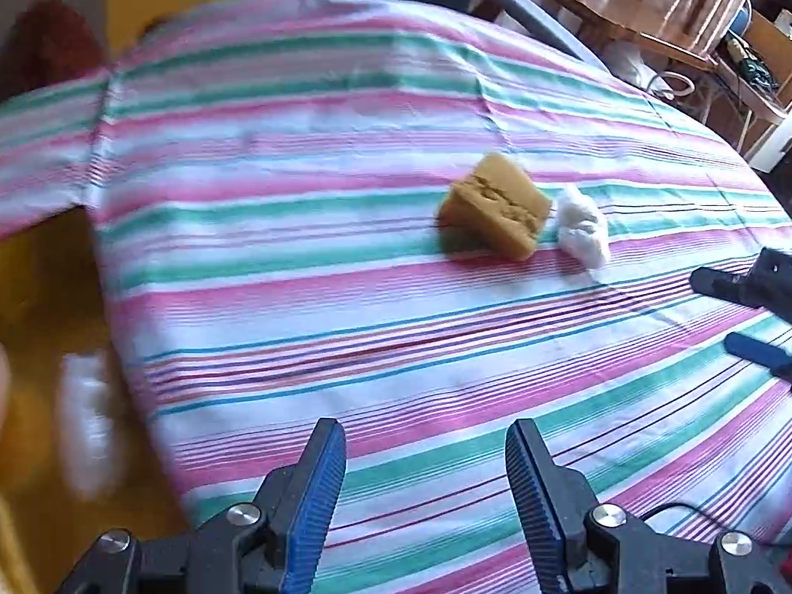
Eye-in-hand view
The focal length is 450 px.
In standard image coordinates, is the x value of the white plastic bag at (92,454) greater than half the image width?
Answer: no
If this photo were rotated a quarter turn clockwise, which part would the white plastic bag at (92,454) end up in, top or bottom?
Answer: top
